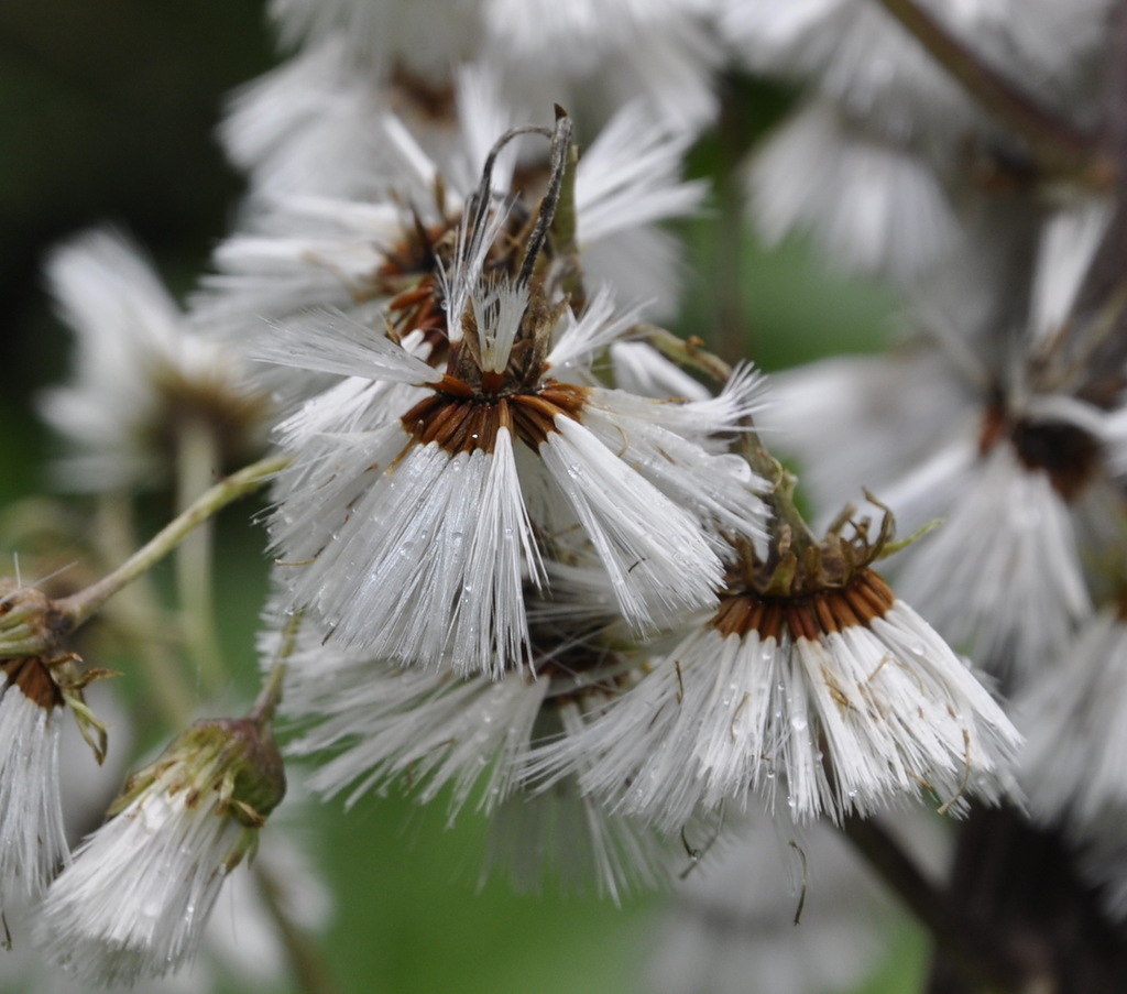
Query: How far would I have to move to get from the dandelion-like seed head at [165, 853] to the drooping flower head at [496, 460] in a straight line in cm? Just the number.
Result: 2.6
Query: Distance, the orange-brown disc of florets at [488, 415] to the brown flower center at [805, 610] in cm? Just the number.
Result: 1.9
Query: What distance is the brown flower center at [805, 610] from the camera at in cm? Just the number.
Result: 10.1
